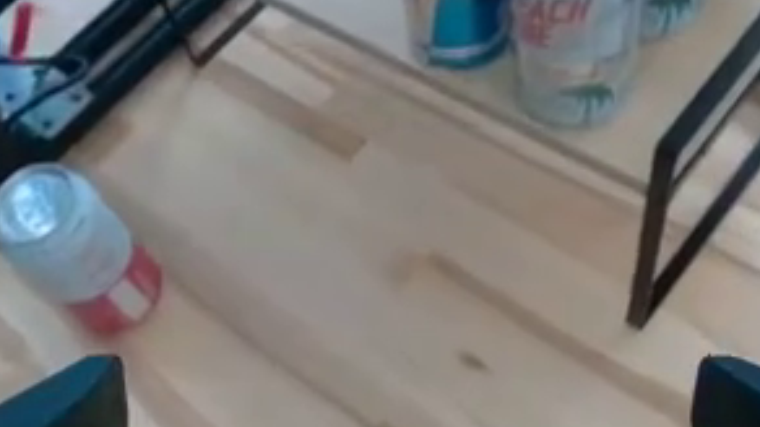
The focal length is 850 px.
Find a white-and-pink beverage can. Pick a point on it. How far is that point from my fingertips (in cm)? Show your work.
Where the fingertips would meet: at (435, 404), depth ≈ 10.9 cm
White-and-pink beverage can: at (63, 240), depth ≈ 48.9 cm
Forward = object depth − fingertip depth = 48.9 − 10.9 = 38.0 cm
Right of the fingertips ≈ -17.7 cm
Down from the fingertips ≈ -2.9 cm
Straight-line distance = √(forward² + right² + down²) = √(38.0² + (-17.7)² + (-2.9)²) = 42.0 cm
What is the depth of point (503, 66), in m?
0.435
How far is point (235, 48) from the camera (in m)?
0.701
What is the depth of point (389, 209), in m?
0.589
